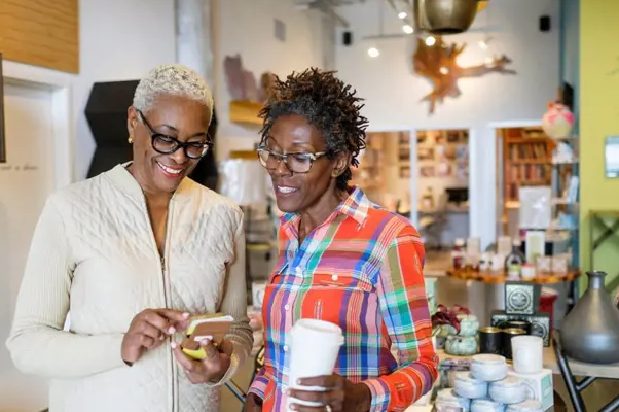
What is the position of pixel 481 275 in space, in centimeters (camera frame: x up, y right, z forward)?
(-64, 159, 654)

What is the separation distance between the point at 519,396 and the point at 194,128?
4.76ft

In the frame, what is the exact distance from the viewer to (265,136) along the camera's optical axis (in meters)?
1.71

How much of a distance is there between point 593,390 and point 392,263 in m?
4.78

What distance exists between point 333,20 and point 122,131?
667 cm

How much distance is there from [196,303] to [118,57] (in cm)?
459

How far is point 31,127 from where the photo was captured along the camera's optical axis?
506cm

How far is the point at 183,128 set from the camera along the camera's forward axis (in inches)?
68.2

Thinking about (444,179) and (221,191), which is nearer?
(221,191)

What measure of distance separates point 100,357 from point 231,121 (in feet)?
22.7

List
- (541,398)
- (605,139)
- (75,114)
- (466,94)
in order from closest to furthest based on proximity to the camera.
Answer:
1. (541,398)
2. (75,114)
3. (605,139)
4. (466,94)

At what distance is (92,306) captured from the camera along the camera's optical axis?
66.8 inches

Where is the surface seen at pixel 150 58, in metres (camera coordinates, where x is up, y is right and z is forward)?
(1.34, -1.44, 6.44)

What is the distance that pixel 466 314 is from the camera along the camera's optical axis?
9.91ft

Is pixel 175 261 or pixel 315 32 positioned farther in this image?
pixel 315 32

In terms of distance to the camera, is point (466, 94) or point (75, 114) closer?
point (75, 114)

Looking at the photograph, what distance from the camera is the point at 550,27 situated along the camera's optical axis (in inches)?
404

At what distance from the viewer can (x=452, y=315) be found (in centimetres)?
280

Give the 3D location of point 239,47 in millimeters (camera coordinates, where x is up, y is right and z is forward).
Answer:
(1894, -846, 8524)

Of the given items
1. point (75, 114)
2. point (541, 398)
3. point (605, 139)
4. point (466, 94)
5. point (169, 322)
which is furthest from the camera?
point (466, 94)

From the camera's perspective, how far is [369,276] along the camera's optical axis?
1.57 metres

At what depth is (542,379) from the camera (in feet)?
8.23

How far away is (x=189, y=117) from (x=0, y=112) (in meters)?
2.20
